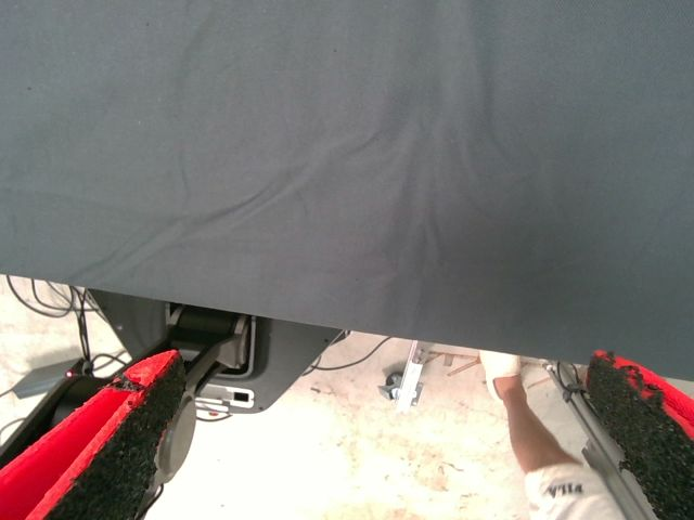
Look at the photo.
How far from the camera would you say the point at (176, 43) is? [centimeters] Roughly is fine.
23 cm

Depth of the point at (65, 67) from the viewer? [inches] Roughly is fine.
9 in

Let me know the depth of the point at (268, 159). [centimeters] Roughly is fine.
25 cm

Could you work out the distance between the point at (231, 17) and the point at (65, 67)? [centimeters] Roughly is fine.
10 cm

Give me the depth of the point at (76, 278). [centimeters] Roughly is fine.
29 cm

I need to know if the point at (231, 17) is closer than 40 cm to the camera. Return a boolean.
True

